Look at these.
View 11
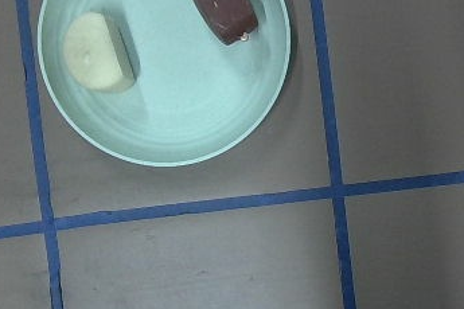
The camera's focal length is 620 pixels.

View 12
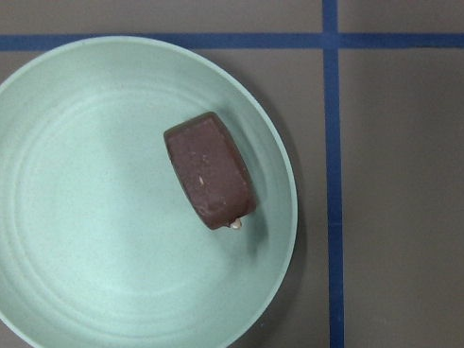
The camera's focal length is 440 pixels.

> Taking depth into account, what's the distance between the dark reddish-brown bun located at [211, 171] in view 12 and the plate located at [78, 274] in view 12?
11.8cm
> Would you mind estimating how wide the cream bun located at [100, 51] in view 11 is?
4.6cm
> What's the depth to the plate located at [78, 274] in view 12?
28.0cm
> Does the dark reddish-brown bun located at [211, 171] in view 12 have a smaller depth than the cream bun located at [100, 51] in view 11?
yes
